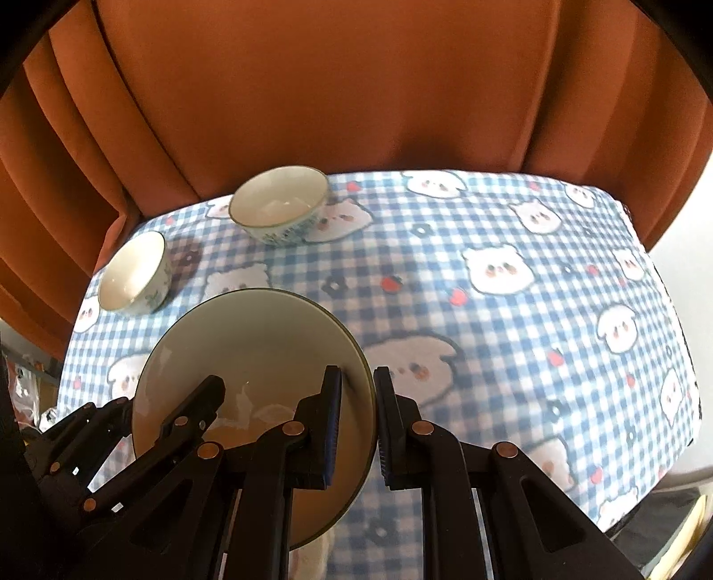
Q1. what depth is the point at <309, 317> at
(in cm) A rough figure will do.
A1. 12 cm or so.

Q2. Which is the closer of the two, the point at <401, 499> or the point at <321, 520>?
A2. The point at <321, 520>, by the look of it.

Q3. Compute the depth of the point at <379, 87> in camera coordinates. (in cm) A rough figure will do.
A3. It's roughly 28 cm from the lens.

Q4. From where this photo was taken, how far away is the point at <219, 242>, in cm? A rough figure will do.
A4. About 36 cm from the camera.

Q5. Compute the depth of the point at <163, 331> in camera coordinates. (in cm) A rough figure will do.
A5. I'd estimate 29 cm.

